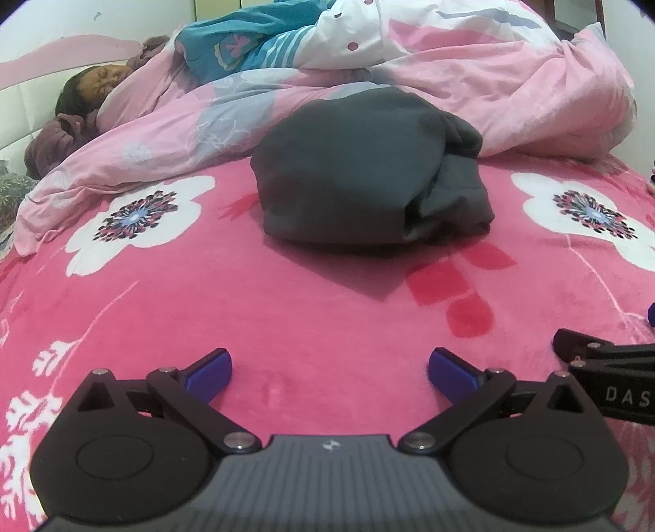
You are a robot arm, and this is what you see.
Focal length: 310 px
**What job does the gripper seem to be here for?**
It seems to be about handling or folding the dark grey cloth on the bed.

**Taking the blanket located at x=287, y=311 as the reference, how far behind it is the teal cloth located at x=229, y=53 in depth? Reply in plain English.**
Roughly 0.331 m.

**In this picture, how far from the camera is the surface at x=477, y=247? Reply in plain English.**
The camera is 0.237 m from the surface at x=477, y=247.

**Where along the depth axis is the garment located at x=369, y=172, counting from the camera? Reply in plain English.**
About 0.178 m from the camera.

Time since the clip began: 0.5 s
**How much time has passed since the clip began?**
0.5 s have passed since the clip began.

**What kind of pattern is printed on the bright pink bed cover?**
It has large white flowers with dark centres, along with red petals and pale branching sprigs.

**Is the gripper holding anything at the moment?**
No, its jaws are open and don't appear to be gripping anything.

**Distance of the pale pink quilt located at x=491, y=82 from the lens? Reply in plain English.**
Close to 0.387 m.

